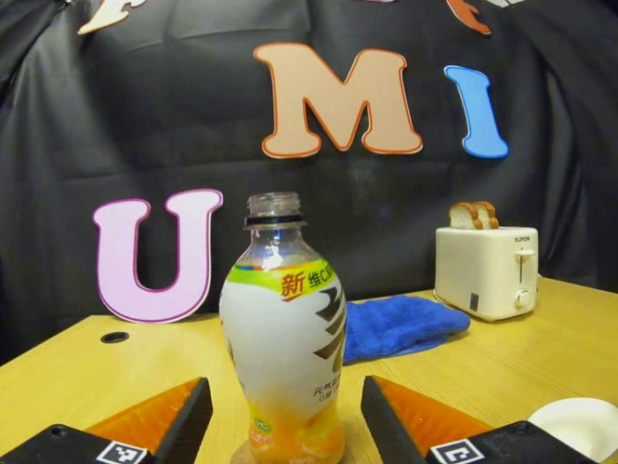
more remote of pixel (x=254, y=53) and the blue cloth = pixel (x=254, y=53)
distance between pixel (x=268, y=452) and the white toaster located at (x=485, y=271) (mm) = 417
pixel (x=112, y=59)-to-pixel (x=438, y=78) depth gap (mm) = 146
